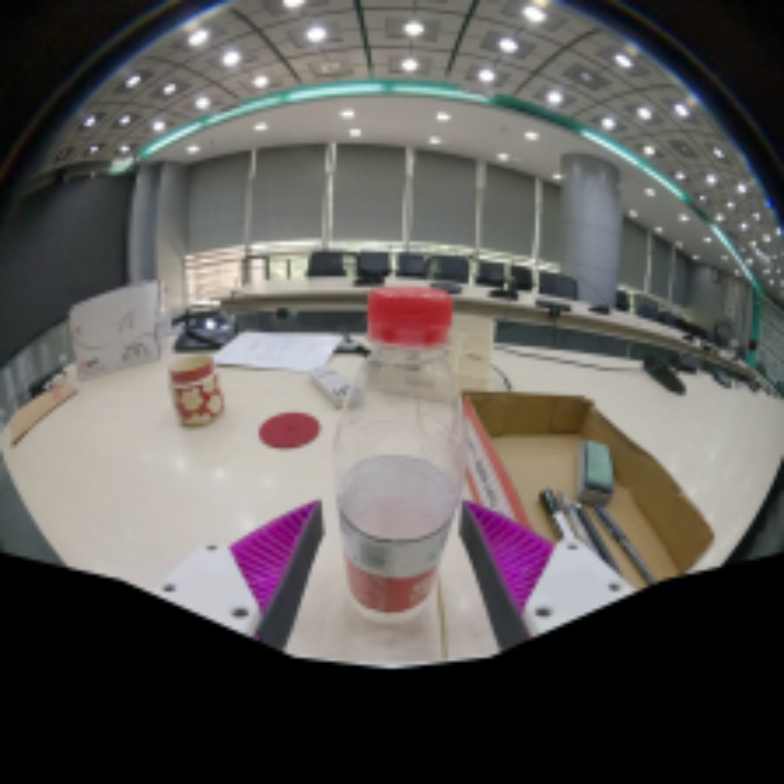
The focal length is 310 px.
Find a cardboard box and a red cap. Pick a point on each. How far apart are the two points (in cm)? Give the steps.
Cardboard box: at (519, 446), depth ≈ 40.7 cm
Red cap: at (397, 316), depth ≈ 10.2 cm
Offset across the image ≈ 20.7 cm
Depth offset = 40.7 - 10.2 = 30.5 cm
Total distance = √(offset across the image² + depth offset²) = √(20.7² + 30.5²) = 36.9 cm
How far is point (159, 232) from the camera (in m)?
3.062
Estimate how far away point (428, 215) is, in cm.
463.5
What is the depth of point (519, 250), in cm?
503.0
